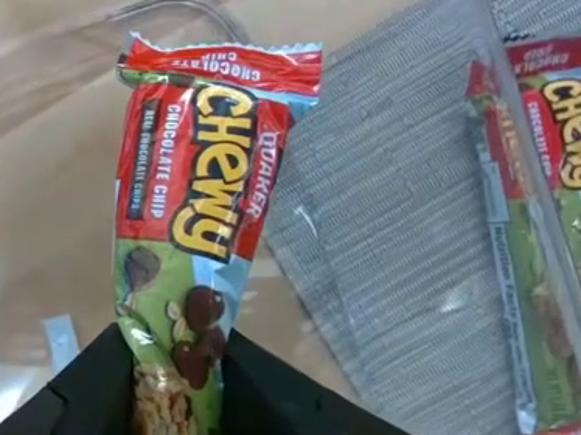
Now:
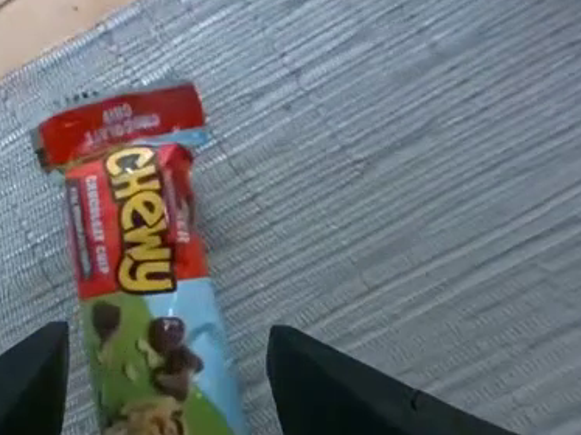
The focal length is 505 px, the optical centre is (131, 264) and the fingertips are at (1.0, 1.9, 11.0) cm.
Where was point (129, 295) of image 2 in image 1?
[568, 191]
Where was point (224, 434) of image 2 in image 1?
out of view
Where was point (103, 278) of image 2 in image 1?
[548, 179]
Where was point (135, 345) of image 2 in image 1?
[573, 225]
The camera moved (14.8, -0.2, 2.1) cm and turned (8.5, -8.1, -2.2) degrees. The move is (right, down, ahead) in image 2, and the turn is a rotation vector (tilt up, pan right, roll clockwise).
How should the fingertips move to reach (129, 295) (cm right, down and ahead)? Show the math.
Match in image 1: (568, 191)
Lens distortion: small
Without the rotation = (568, 191) rotated by (-8.5, 8.1, 2.2) degrees = (708, 282)
Disparity in x = 708 - 129 = 579 px
Pixels from centre = 708 - 131 = 577 px
Depth = (focal length · move right - pixels from centre · move ahead) / disparity = (505 · 14.8 - 577 · 2.1) / 579 = (7474 - 1211.7) / 579 = 6262.3 / 579 = 10.8 cm
Right of the camera = (x - centre x) · depth / focal length = (129 - 131) · 10.8 / 505 = 0.0 cm
Down from the camera = (y - centre y) · depth / focal length = (295 - 264) · 10.8 / 505 = 0.7 cm
Offset = (right, down, depth) - fingertips = (0.0, 0.7, 10.8) - (1.0, 1.9, 11.0) = (-1.0, -1.2, -0.2) cm
If I closed now, would that point be between the fingertips? maybe
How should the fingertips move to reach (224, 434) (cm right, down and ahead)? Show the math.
Match in image 1: out of view, so can't triangulate
Depth by eye ≈ 10.2 cm
Right of the camera = (x - centre x) · depth / focal length = (224 - 131) · 10.2 / 505 = 1.9 cm
Down from the camera = (y - centre y) · depth / focal length = (434 - 264) · 10.2 / 505 = 3.4 cm
Offset = (right, down, depth) - fingertips = (1.9, 3.4, 10.2) - (1.0, 1.9, 11.0) = (0.9, 1.5, -0.8) cm
If I closed now, would that point be between the fingertips? maybe
